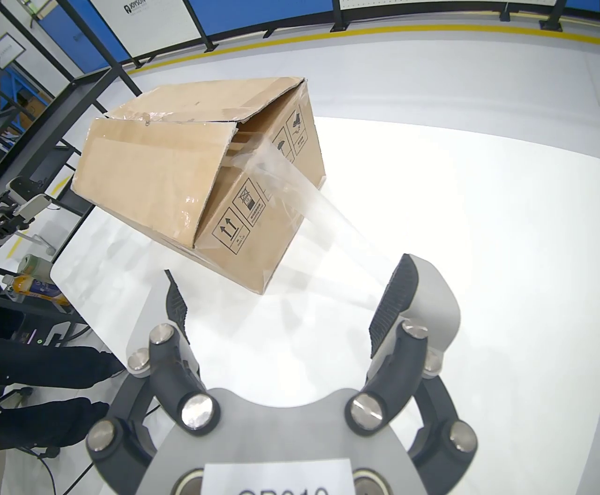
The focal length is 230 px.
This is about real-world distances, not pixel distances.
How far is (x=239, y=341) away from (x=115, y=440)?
0.279 m

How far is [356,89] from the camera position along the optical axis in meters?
1.365

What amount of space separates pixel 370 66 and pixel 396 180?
1.575 meters

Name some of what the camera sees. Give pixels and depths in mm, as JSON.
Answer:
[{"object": "box", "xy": [197, 173], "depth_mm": 212}]

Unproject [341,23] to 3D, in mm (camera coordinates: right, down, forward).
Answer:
(388, -1856, 1724)

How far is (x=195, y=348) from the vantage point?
341 mm

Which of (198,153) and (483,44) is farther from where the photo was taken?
(483,44)

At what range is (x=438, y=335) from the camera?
0.251ft

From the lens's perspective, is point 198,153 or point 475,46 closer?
point 198,153

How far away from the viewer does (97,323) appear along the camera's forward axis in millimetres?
418

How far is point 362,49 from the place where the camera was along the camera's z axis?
151.6 cm

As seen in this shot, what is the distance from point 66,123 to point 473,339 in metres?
1.028

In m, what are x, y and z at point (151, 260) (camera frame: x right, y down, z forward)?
(-0.284, 0.028, 0.443)

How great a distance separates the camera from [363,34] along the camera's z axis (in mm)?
1586

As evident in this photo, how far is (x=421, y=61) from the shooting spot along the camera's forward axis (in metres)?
1.310

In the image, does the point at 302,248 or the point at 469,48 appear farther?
the point at 469,48

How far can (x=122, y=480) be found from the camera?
5.3 centimetres

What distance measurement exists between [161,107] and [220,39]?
276.2 cm
